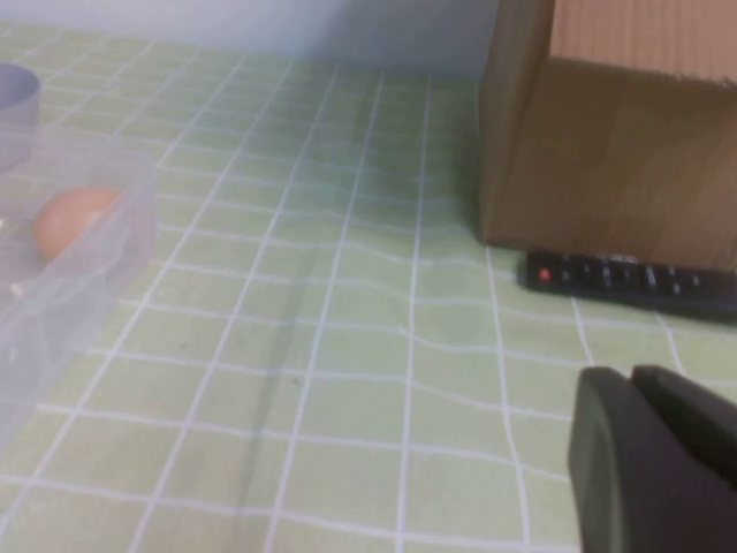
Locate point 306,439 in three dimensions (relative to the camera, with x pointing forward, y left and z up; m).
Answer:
(0.301, 0.023, -0.067)

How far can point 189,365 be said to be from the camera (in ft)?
1.103

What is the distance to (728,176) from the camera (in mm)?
388

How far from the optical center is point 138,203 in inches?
15.01

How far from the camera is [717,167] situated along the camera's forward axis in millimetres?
386

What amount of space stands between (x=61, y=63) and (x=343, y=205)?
365 millimetres

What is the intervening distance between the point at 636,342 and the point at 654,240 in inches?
3.11

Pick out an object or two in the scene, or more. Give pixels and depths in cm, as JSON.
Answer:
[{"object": "lone egg", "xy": [70, 219], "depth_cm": 35.8}, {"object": "black remote", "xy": [628, 280], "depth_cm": 41.0}, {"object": "box", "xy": [81, 282], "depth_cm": 33.5}]

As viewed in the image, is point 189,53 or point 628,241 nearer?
point 628,241

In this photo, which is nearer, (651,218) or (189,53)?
(651,218)

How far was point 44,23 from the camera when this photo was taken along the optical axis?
766 millimetres

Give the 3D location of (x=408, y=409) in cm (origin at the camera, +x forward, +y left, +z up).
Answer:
(32.0, -2.3, -5.8)

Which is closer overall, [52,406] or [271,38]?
[52,406]

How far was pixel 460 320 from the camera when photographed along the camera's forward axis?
0.381 m

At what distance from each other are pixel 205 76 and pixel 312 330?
1.333ft

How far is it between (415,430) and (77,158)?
9.36 inches

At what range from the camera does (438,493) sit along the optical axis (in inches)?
11.11

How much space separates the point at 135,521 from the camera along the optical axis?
263mm
